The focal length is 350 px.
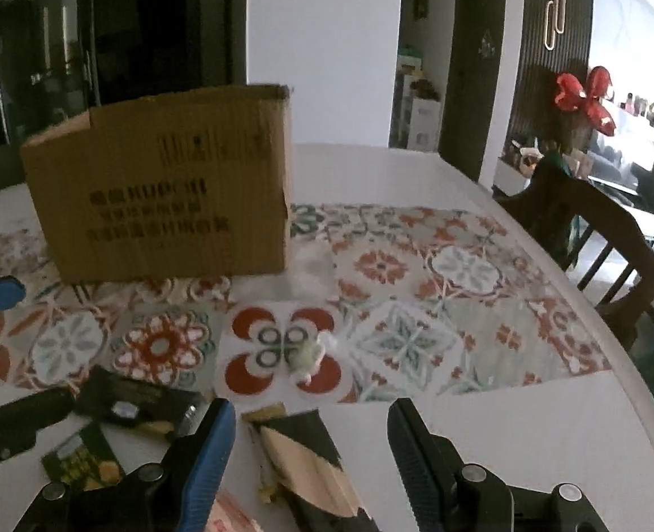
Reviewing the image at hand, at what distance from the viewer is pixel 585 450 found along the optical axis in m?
0.167

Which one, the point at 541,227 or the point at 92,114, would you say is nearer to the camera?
the point at 92,114

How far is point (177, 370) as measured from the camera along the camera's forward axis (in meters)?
0.212

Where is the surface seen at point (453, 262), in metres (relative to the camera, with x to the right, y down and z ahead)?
(0.130, -0.006, 0.345)

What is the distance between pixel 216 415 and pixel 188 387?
11.9 cm

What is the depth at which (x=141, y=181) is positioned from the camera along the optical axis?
9.29 inches

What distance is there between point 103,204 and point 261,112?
0.147 metres

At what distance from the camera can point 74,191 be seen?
0.747 ft

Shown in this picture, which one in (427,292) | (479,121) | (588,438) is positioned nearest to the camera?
(588,438)

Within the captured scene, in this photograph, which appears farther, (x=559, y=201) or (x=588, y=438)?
(x=559, y=201)

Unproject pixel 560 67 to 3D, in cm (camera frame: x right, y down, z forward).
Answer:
(170.7, -152.4, 182.8)

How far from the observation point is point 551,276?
13.48 inches

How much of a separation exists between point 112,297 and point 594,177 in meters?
3.142

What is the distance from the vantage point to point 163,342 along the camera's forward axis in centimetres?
23.3

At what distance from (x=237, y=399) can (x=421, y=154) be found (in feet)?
2.072

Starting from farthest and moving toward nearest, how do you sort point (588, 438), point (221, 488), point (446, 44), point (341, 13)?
point (446, 44), point (341, 13), point (588, 438), point (221, 488)

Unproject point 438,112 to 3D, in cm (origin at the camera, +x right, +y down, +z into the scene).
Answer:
(113.9, -160.1, 321.9)

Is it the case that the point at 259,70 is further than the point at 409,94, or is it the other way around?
the point at 409,94

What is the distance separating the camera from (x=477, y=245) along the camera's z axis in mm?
381

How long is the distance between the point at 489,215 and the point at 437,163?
0.733 feet

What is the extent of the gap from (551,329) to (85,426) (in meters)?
0.375

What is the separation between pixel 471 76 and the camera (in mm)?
2625

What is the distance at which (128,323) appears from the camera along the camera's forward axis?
0.246 metres
